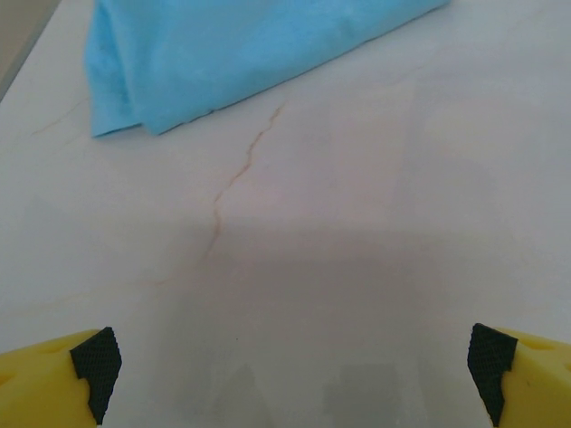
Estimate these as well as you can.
Which is closest to the camera between the spot at column 165, row 343 and the blue t-shirt at column 240, row 44? Answer in a sentence.
Comparing how far the spot at column 165, row 343 and the blue t-shirt at column 240, row 44 are from the camera, the nearer is the spot at column 165, row 343.
Of the two, the spot at column 34, row 299 and the spot at column 371, row 37, which one is farther back? Answer in a sentence.
When the spot at column 34, row 299 and the spot at column 371, row 37 are compared by camera distance, the farther is the spot at column 371, row 37.
If I'm looking through this camera, how far away is the spot at column 415, row 321? Answer in a sentence.
The depth of the spot at column 415, row 321 is 5.3 inches.
How far is the spot at column 415, row 321 to the blue t-shirt at column 240, row 44? Answer in a sentence.
Taking depth into account, the spot at column 415, row 321 and the blue t-shirt at column 240, row 44 are 6.3 inches apart.
Determine the distance from the spot at column 105, row 135 to the spot at column 371, row 37. Answer in a sentence.
Measured in 3D, the distance from the spot at column 105, row 135 to the spot at column 371, row 37 is 6.6 inches.
How far away from the viewer does the spot at column 54, row 177 sit? Answer in a sentence.
By my estimate, the spot at column 54, row 177 is 8.1 inches from the camera.
What distance separates the spot at column 403, row 53 from the camera? Answer in a sentence.
The spot at column 403, row 53 lies at roughly 7.9 inches from the camera.
